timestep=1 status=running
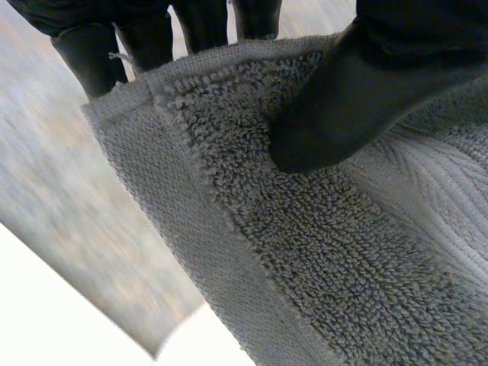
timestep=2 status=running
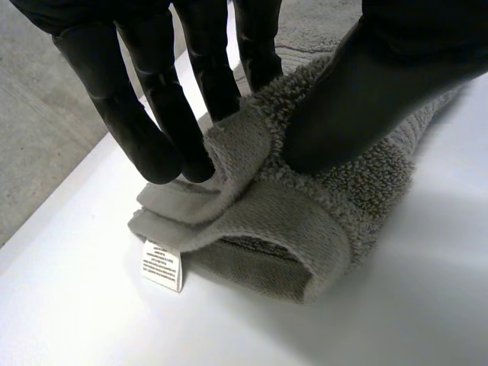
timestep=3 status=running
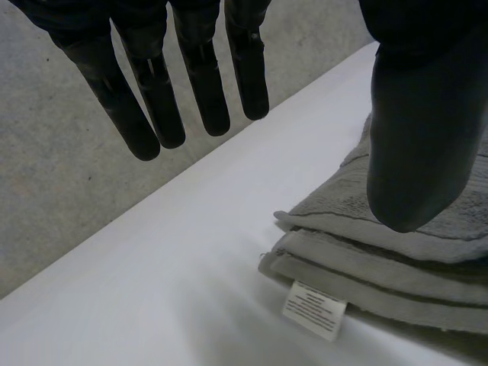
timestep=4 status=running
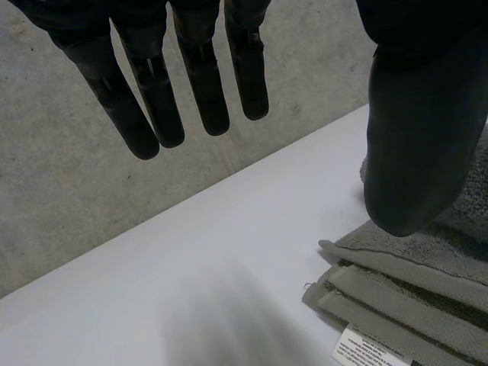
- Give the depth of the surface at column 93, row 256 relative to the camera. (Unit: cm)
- Somewhere near 57 centimeters.
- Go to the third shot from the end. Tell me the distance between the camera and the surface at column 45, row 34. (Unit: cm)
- Roughly 54 centimeters.
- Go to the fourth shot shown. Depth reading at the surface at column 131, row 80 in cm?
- Approximately 59 centimeters.
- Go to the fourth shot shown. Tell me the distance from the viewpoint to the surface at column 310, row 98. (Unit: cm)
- I'd say 75 centimeters.
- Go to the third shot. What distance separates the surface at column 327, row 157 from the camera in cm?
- I'd estimate 41 centimeters.
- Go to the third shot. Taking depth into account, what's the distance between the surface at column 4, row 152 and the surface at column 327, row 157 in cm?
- The distance is about 56 centimeters.
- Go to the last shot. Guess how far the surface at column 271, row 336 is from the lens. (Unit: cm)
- Depth: 24 centimeters.
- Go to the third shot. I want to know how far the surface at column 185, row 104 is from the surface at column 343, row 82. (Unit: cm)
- Just about 36 centimeters.
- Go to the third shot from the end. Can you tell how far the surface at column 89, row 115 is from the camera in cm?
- Depth: 60 centimeters.
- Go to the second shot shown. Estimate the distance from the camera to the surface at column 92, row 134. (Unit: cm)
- Somewhere near 61 centimeters.
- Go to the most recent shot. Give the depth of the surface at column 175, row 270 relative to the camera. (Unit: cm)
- It's about 40 centimeters away.
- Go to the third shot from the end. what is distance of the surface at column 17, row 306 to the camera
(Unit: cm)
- Its depth is about 30 centimeters.
